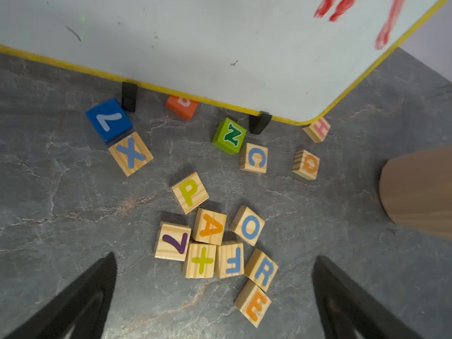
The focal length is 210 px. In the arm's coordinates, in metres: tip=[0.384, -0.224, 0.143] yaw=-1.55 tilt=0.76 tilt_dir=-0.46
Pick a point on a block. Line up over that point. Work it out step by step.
Block: pixel (190, 192)
Where the gripper would land: (160, 231)
Offset right in the image ≈ 0.029 m
Offset up in the image ≈ 0.033 m
Image right, in the arm's axes = (cos(yaw), sin(yaw)) = (cos(-1.55), sin(-1.55)) = (0.021, -1.000)
Image up, in the arm's axes = (-sin(yaw), cos(yaw)) = (1.000, 0.021)
Move = offset right × image right + offset up × image up = 0.029 × (0.021, -1.000) + 0.033 × (1.000, 0.021) = (0.034, -0.028) m
Goal = tip + move = (0.384, -0.224) + (0.034, -0.028) = (0.418, -0.252) m
Length of the move = √(0.034² + (-0.028)²) = 0.044 m
Already lined up (within 0.02 m)? 0.044 ≥ 0.02, so no
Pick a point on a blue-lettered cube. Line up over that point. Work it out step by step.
Blue-lettered cube: pixel (110, 121)
Where the gripper would land: (160, 231)
Offset right in the image ≈ -0.049 m
Offset up in the image ≈ 0.093 m
Image right, in the arm's axes = (cos(yaw), sin(yaw)) = (cos(-1.55), sin(-1.55)) = (0.021, -1.000)
Image up, in the arm's axes = (-sin(yaw), cos(yaw)) = (1.000, 0.021)
Move = offset right × image right + offset up × image up = -0.049 × (0.021, -1.000) + 0.093 × (1.000, 0.021) = (0.092, 0.051) m
Goal = tip + move = (0.384, -0.224) + (0.092, 0.051) = (0.476, -0.173) m
Length of the move = √(0.092² + 0.051²) = 0.105 m
Already lined up (within 0.02 m)? 0.105 ≥ 0.02, so no
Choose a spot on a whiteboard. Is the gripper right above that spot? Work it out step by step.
Whiteboard: pixel (239, 47)
Where the gripper would land: (160, 231)
Offset right in the image ≈ 0.052 m
Offset up in the image ≈ 0.153 m
Image right, in the arm's axes = (cos(yaw), sin(yaw)) = (cos(-1.55), sin(-1.55)) = (0.021, -1.000)
Image up, in the arm's axes = (-sin(yaw), cos(yaw)) = (1.000, 0.021)
Move = offset right × image right + offset up × image up = 0.052 × (0.021, -1.000) + 0.153 × (1.000, 0.021) = (0.154, -0.049) m
Goal = tip + move = (0.384, -0.224) + (0.154, -0.049) = (0.538, -0.273) m
Length of the move = √(0.154² + (-0.049)²) = 0.162 m
Lined up (within 0.02 m)? 0.162 ≥ 0.02, so no
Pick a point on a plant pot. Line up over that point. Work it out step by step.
Plant pot: pixel (436, 190)
Where the gripper would land: (160, 231)
Offset right in the image ≈ 0.337 m
Offset up in the image ≈ 0.035 m
Image right, in the arm's axes = (cos(yaw), sin(yaw)) = (cos(-1.55), sin(-1.55)) = (0.021, -1.000)
Image up, in the arm's axes = (-sin(yaw), cos(yaw)) = (1.000, 0.021)
Move = offset right × image right + offset up × image up = 0.337 × (0.021, -1.000) + 0.035 × (1.000, 0.021) = (0.042, -0.336) m
Goal = tip + move = (0.384, -0.224) + (0.042, -0.336) = (0.426, -0.560) m
Length of the move = √(0.042² + (-0.336)²) = 0.339 m
Already lined up (within 0.02 m)? 0.339 ≥ 0.02, so no
